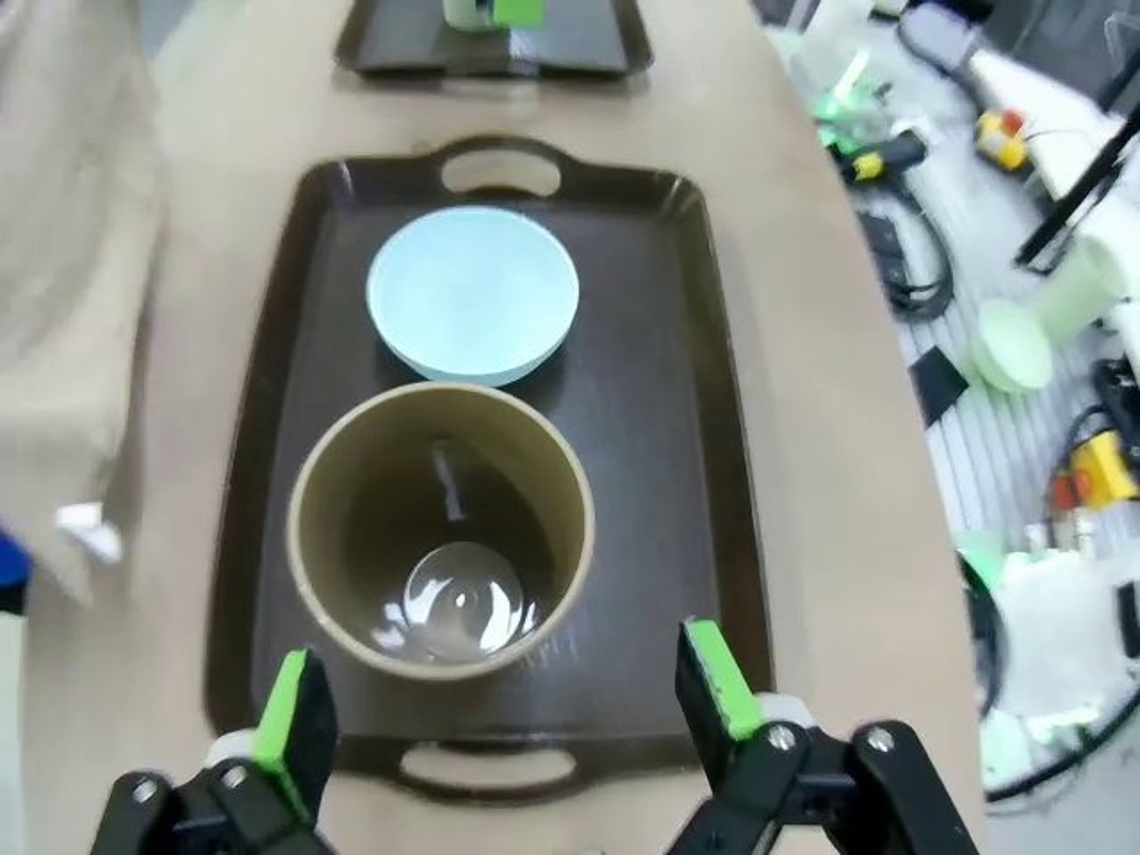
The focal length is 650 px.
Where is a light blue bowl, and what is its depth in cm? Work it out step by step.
Location: (472, 285)
Endpoints: (367, 296), (578, 296)
Size in pixels = 578 - 367 = 211 px
Physical size ~ 11.4 cm
Distance from the camera = focal length * physical size / size in pixels = 650 * 11.4 / 211 = 35.1 cm
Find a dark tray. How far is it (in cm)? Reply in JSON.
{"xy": [638, 387], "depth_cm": 38.8}
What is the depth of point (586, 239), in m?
0.432
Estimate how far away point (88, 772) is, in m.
0.261
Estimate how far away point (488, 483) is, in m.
0.262
